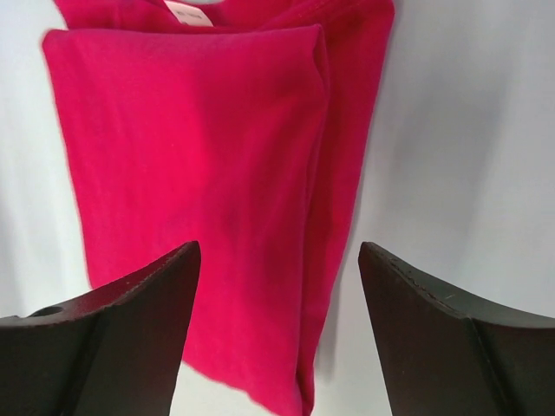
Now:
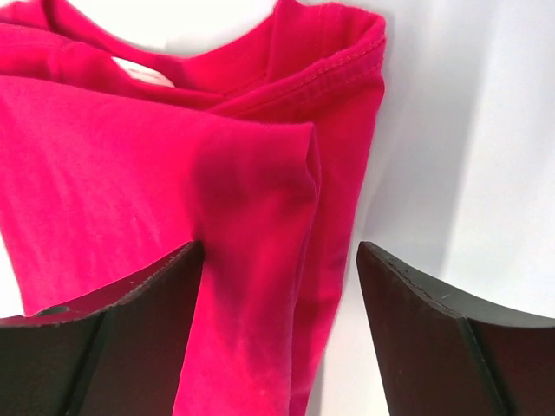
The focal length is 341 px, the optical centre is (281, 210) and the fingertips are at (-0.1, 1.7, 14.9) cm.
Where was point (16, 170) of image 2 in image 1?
[84, 112]
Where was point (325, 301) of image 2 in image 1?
[338, 220]
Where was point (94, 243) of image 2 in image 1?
[142, 173]
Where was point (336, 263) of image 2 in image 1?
[349, 180]
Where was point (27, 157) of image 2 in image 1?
[92, 98]
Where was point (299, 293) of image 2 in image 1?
[310, 206]
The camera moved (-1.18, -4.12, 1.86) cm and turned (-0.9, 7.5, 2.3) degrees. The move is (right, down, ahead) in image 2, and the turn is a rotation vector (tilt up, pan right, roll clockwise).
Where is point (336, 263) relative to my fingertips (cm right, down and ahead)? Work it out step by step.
Match in image 1: (349, 180)
Lens distortion: small
Corrected for the turn = (349, 180) rotated by (0.9, -7.5, -2.3) degrees = (302, 173)
Shift in y = 173 - 263 = -90 px
Pixels from centre = 173 - 210 = -37 px
Depth = (focal length * move down - pixels from centre * move ahead) / shift = (341 * (-4.12) - (-37) * 1.86) / (-90) = (-1404.92 - (-68.82)) / (-90) = -1336.1 / (-90) = 14.8 cm
Right of the camera = (x - centre x) * depth / focal length = (336 - 281) * 14.8 / 341 = 2.4 cm
Down from the camera = (y - centre y) * depth / focal length = (263 - 210) * 14.8 / 341 = 2.3 cm
From the fingertips = (right, down, depth) - fingertips = (2.4, 2.3, 14.8) - (-0.1, 1.7, 14.9) = (2.5, 0.6, -0.1) cm
Would closing now pinch that exact spot? maybe
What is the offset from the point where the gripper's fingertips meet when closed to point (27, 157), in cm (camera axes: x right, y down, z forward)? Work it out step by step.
Match in image 1: (92, 98)
Lens distortion: small
Corrected for the turn = (92, 98) rotated by (0.9, -7.5, -2.3) degrees = (22, 91)
Shift in y = 91 - 157 = -66 px
Pixels from centre = 91 - 210 = -119 px
Depth = (focal length * move down - pixels from centre * move ahead) / shift = (341 * (-4.12) - (-119) * 1.86) / (-66) = (-1404.92 - (-221.34)) / (-66) = -1183.58 / (-66) = 17.9 cm
Right of the camera ~ -13.6 cm
Down from the camera ~ -2.8 cm
From the fingertips = (right, down, depth) - fingertips = (-13.6, -2.8, 17.9) - (-0.1, 1.7, 14.9) = (-13.5, -4.5, 3.0) cm
Would closing now pinch that exact spot? no
